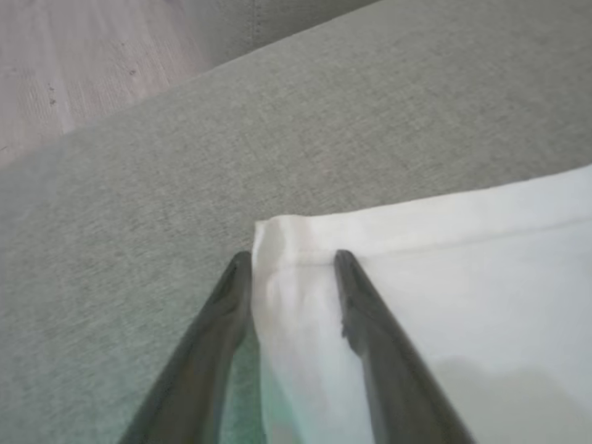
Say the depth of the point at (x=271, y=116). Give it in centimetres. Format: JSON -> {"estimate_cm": 11.9}
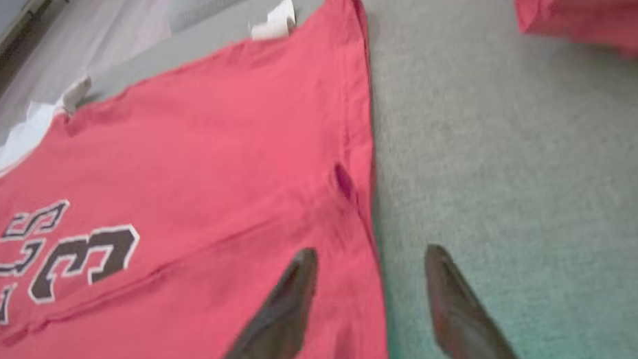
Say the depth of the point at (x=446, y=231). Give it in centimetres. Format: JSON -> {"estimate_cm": 13.1}
